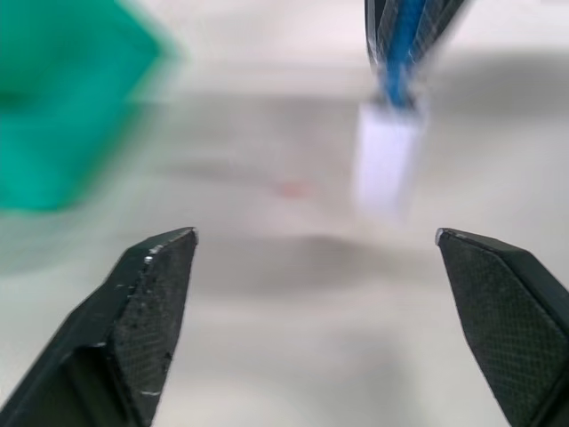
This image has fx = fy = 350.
The real-world distance between the surface at (432, 47) and the surface at (459, 243) is approximately 0.055 metres.
The distance between the lens and the surface at (293, 187) is 0.158 metres.
Along the camera's viewing axis, the surface at (459, 243) is 0.090 metres out.
The vector from the surface at (157, 360) to the surface at (481, 319) has a length of 0.072 metres.
For the surface at (304, 189) versus the surface at (157, 360), closer to the camera is the surface at (157, 360).
Comparing how far the surface at (540, 395) and the surface at (432, 47) are from the camera, the nearer is the surface at (540, 395).
